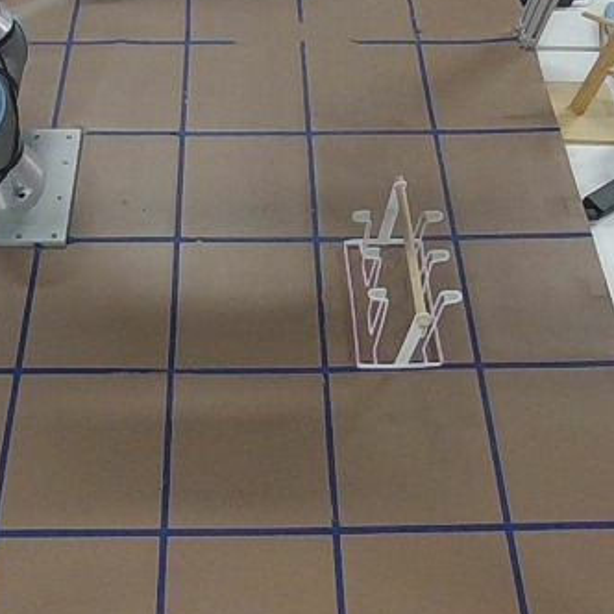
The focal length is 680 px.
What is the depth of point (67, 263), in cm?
115.6
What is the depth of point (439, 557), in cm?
92.7
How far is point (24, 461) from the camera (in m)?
0.996
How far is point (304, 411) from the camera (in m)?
1.029
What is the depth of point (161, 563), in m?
0.926
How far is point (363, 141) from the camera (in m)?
1.292
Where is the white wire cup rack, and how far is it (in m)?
(396, 307), 1.110 m
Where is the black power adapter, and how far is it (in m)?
(609, 196), 1.284 m
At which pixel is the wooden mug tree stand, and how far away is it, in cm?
(594, 108), 140.3 cm
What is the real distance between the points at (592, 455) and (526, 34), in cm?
84.8
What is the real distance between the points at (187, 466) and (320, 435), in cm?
20.2
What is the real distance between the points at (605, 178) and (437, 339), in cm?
56.0
